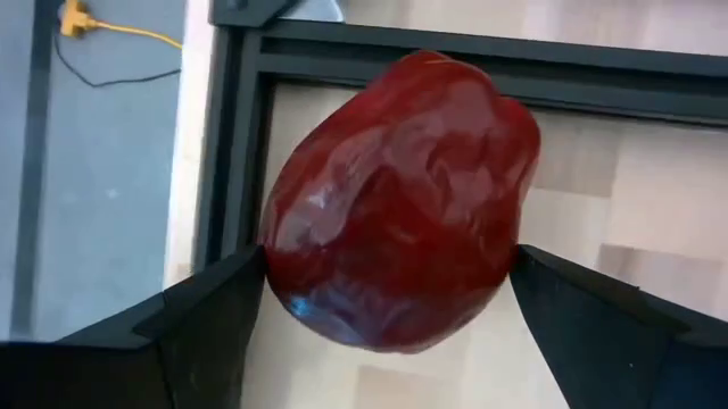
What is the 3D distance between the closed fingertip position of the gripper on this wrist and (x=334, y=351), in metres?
0.085

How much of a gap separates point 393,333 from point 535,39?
118 millimetres

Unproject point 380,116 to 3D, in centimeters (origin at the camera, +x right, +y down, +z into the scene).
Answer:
(0.5, -2.1, 8.9)

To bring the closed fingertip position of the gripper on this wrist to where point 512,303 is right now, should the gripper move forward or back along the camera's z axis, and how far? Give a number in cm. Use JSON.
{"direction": "forward", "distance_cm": 4.9}

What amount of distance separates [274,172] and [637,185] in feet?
0.494

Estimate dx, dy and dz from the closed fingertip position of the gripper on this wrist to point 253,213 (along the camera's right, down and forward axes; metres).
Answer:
(-0.058, -0.015, 0.056)

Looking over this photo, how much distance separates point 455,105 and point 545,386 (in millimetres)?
137

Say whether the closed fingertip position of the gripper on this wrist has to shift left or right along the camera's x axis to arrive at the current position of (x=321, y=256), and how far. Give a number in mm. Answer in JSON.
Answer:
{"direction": "left", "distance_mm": 20}

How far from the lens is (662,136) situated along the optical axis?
0.143 m

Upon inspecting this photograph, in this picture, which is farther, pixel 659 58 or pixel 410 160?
pixel 659 58

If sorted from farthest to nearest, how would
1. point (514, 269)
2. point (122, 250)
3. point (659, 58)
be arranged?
1. point (122, 250)
2. point (659, 58)
3. point (514, 269)

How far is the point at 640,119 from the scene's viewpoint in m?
0.144

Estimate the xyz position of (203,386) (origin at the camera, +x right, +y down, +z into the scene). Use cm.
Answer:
(-3.1, 3.6, 7.3)

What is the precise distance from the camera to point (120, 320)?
65mm

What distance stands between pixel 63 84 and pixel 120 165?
10.48 inches

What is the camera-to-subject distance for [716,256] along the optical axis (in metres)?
0.144

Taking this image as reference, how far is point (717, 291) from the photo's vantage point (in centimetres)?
14.5

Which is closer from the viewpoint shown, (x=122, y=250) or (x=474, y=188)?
(x=474, y=188)

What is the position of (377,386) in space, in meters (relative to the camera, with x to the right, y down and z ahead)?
(0.008, 0.085, 0.171)

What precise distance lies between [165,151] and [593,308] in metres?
1.004

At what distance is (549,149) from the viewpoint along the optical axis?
15.1 centimetres

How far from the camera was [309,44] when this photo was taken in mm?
150

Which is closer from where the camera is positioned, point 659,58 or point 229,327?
point 229,327

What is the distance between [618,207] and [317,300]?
5.10 inches

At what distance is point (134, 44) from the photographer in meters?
0.898

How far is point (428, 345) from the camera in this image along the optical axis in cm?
9.8

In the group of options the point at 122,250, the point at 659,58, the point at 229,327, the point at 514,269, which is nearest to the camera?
the point at 229,327
